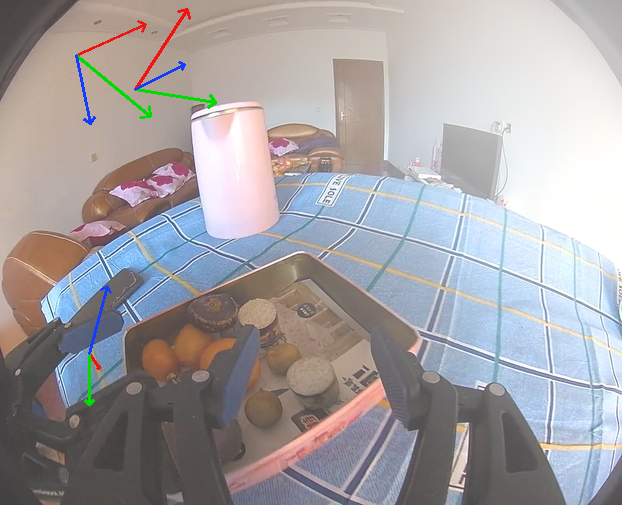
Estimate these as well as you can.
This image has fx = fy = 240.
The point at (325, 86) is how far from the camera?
3.24 meters
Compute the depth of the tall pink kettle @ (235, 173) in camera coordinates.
0.32 meters
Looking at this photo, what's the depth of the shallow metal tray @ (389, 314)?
0.17 meters
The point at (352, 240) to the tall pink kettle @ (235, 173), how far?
0.20 meters
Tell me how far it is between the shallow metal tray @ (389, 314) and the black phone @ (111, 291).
0.37 meters
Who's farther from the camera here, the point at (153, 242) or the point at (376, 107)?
The point at (376, 107)
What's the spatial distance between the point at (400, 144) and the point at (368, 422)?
3.92 meters
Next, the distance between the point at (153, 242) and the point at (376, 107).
4.44 meters
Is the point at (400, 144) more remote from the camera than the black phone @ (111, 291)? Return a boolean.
True
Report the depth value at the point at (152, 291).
0.27 meters
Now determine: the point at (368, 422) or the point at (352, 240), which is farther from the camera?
The point at (352, 240)
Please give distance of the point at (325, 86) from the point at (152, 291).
4.36 meters
